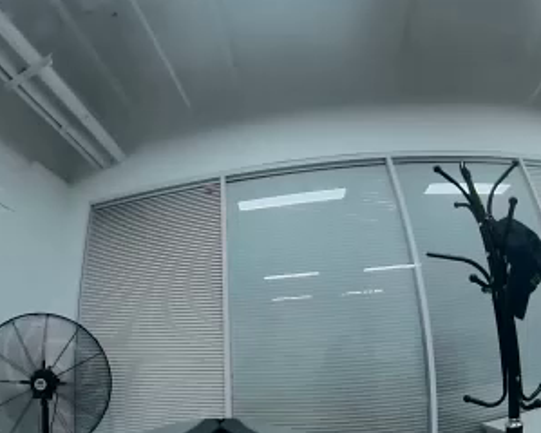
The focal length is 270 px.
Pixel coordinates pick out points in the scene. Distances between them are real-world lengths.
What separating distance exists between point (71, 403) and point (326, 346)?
57.22 inches

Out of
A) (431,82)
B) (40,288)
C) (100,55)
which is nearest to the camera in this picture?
(40,288)

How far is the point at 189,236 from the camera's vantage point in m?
1.692

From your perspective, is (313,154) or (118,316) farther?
(313,154)

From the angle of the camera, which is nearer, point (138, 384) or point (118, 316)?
point (138, 384)

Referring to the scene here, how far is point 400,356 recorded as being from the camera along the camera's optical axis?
125.7 centimetres

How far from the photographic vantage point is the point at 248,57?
7.569 feet

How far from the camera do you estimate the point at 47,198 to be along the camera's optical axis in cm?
173.7

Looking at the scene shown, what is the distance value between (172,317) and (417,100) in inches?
91.45

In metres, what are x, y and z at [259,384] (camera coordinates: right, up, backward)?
(-0.036, -0.867, -1.239)

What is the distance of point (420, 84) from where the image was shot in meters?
2.096

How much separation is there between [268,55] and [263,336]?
220.5 centimetres

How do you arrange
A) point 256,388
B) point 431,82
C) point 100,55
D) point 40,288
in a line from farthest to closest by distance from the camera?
point 431,82, point 100,55, point 40,288, point 256,388

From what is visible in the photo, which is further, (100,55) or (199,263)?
(100,55)

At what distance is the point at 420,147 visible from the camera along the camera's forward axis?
1.842 meters

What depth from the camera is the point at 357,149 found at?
186.4 cm

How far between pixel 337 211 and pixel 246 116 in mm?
1000

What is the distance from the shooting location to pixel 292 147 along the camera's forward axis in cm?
191.6

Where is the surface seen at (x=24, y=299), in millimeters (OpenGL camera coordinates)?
(-1576, -445, -1273)

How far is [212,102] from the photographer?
86.69 inches

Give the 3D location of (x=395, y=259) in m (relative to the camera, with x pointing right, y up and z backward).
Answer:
(0.710, -0.219, -1.503)

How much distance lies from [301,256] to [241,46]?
1.862 metres

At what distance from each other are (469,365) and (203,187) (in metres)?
1.931
